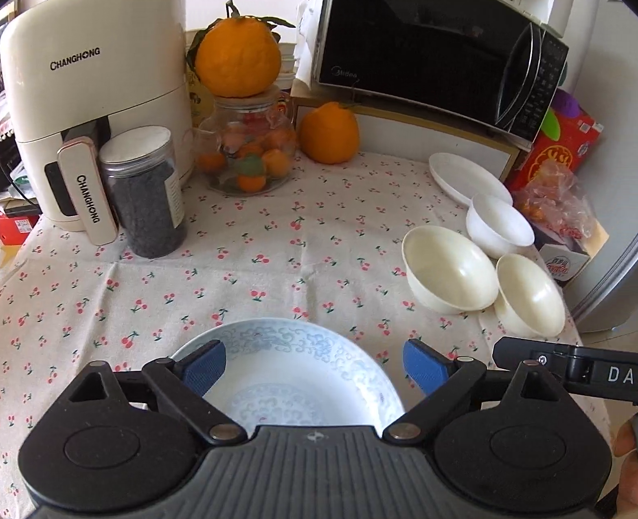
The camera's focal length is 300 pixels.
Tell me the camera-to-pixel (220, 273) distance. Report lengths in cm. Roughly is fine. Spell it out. Twenty-eight centimetres
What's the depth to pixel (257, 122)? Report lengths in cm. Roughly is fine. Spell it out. Thirty-three centimetres
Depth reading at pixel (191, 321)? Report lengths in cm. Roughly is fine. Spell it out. Twenty-four centimetres
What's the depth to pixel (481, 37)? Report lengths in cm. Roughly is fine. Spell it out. Thirty-four centimetres
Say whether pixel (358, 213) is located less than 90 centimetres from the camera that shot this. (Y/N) Y
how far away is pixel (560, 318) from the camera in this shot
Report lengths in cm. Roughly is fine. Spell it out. Twenty-seven centimetres
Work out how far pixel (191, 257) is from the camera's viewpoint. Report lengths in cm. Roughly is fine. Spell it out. Twenty-nine centimetres
